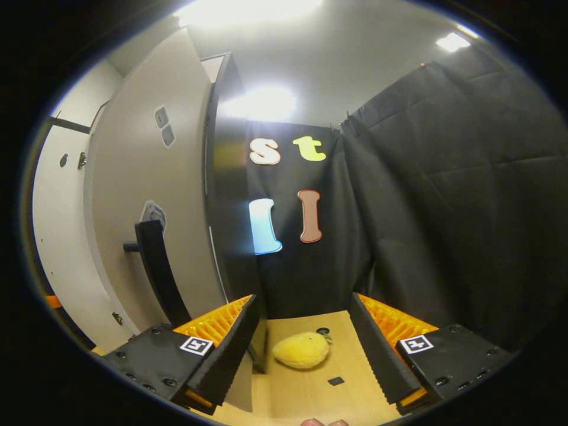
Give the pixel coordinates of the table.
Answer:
(309,396)

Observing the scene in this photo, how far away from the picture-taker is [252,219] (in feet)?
2.78

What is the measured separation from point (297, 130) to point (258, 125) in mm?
296

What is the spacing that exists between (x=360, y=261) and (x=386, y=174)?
2.010 feet

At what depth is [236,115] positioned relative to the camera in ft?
1.56

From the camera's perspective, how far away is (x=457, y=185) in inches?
18.49

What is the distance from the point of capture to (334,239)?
3.681ft

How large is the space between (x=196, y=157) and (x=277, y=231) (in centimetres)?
71.1

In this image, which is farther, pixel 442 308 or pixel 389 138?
pixel 389 138

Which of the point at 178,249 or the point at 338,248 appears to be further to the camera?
the point at 338,248

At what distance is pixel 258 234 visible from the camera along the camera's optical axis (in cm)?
82.6

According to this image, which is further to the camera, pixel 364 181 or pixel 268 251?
pixel 364 181

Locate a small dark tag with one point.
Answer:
[335, 381]

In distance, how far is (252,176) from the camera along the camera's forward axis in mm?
1007

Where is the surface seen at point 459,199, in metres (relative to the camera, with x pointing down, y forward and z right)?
(-0.062, 0.468, 0.635)

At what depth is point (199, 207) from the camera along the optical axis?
30.1 centimetres

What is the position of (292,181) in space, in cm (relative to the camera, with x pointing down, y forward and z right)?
(-20.7, 107.2, 4.7)

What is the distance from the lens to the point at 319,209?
1.11 meters

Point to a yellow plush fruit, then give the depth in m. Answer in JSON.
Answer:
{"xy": [302, 349], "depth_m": 0.440}

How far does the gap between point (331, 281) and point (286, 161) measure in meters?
0.88
